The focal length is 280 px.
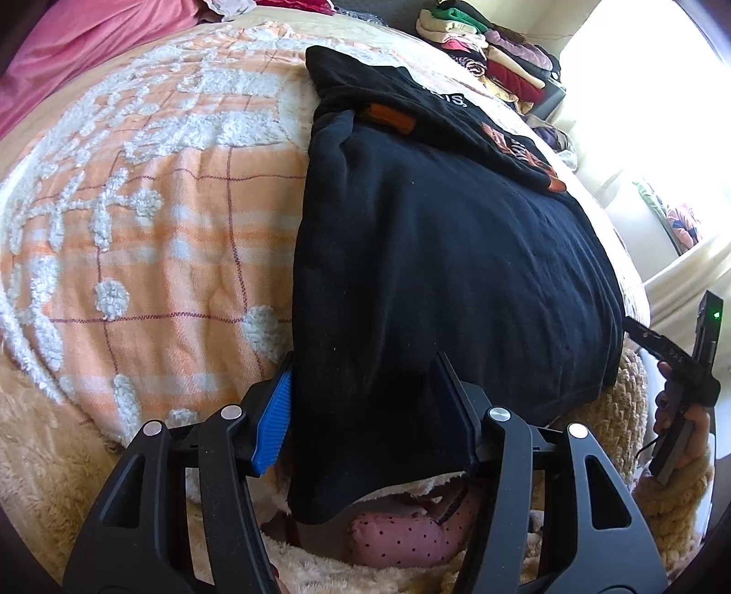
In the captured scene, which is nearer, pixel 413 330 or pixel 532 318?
pixel 413 330

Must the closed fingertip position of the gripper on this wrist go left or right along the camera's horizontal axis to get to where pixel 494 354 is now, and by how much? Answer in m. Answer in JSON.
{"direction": "right", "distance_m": 0.075}

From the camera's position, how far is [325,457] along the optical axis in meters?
0.098

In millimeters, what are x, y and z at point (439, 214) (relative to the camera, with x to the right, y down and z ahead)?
(44, -45, 158)

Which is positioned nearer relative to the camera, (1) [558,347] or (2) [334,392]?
(2) [334,392]

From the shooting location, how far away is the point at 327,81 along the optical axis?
0.209 m

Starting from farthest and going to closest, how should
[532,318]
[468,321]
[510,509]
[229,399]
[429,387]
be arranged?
[532,318]
[468,321]
[429,387]
[229,399]
[510,509]

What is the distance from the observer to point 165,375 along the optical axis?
0.085 m

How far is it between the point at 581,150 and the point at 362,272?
205.7 centimetres

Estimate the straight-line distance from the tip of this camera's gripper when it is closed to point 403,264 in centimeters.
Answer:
5.1

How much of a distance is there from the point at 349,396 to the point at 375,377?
0.046 feet

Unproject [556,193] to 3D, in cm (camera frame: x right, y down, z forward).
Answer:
(26.1, -13.4, 30.3)

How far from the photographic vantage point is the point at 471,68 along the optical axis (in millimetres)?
1212

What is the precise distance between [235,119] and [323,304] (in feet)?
0.511

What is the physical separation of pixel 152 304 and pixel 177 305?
1.2 centimetres

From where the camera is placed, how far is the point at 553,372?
17.0 centimetres

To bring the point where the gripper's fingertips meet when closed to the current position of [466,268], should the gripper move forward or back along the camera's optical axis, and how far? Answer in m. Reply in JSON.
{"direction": "forward", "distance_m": 0.024}

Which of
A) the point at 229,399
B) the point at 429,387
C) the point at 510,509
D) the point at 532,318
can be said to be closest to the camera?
the point at 510,509

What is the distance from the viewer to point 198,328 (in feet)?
0.320

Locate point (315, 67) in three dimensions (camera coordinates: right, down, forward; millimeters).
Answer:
(-52, -233, 222)

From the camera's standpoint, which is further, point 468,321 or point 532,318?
point 532,318

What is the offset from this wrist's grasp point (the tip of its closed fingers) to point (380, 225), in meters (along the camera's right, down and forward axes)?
(0.008, -0.066, 0.002)

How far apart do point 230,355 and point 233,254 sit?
4.3cm

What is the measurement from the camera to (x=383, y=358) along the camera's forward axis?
0.380 feet

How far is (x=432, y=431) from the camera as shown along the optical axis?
120 mm

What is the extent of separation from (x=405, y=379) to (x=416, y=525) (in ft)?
0.817

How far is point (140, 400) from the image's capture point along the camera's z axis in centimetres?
7.8
